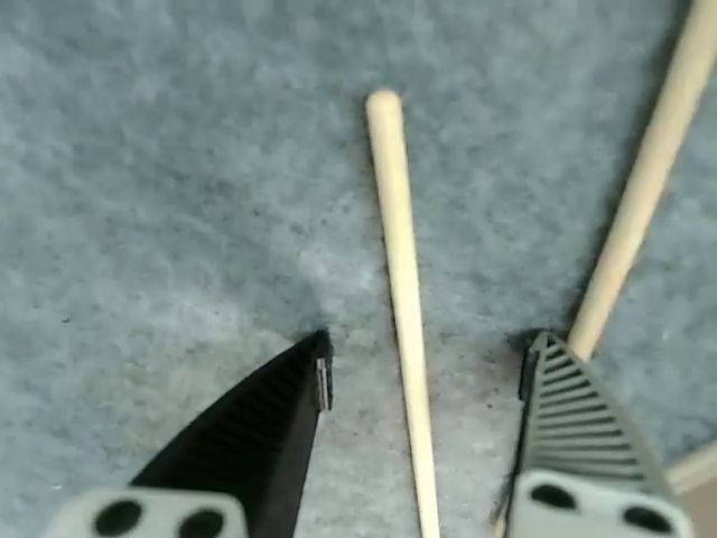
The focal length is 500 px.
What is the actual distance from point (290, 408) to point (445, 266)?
41 millimetres

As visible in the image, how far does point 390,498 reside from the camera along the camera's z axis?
153mm

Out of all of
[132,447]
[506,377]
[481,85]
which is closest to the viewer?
[481,85]

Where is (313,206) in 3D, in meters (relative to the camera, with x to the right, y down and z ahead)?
(-0.008, -0.012, 0.093)

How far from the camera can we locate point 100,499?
75 millimetres

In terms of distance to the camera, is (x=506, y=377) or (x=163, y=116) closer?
(x=163, y=116)

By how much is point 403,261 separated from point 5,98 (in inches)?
2.90

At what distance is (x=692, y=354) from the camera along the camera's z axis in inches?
4.42

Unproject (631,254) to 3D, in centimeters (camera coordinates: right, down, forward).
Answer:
(5.1, -0.3, 9.5)

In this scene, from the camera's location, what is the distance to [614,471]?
0.255ft

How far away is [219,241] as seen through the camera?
9.8 centimetres

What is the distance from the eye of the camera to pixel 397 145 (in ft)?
0.275

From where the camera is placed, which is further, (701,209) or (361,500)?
(361,500)

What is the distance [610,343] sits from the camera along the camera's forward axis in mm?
113

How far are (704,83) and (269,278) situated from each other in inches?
3.22

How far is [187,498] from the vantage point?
7.6 cm

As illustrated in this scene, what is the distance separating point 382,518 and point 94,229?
0.121 m

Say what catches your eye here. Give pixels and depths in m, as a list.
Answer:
- wooden chopstick (392, 224): 0.093 m
